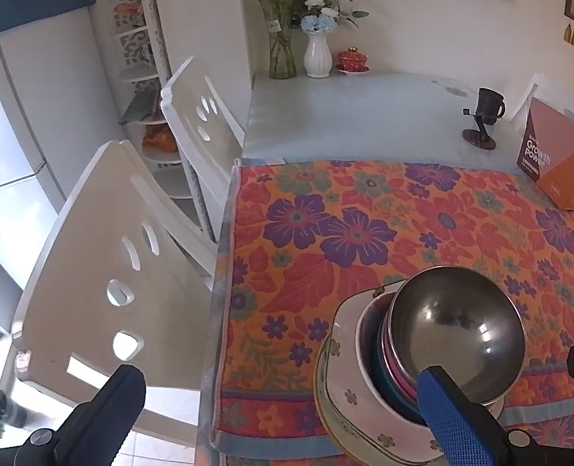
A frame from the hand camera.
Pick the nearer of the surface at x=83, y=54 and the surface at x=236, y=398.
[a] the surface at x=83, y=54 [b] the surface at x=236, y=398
[b] the surface at x=236, y=398
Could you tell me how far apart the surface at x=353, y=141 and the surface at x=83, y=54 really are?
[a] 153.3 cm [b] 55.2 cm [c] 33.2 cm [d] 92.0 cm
[d] 92.0 cm
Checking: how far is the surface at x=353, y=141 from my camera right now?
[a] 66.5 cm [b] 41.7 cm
[a] 66.5 cm
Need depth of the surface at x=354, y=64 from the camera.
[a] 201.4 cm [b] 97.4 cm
[b] 97.4 cm
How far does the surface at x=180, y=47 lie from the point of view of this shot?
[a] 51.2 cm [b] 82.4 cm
[b] 82.4 cm
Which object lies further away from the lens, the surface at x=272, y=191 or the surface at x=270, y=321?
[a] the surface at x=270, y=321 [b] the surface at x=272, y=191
[b] the surface at x=272, y=191
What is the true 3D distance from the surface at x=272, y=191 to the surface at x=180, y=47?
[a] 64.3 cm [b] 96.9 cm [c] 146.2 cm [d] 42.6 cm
[a] 64.3 cm
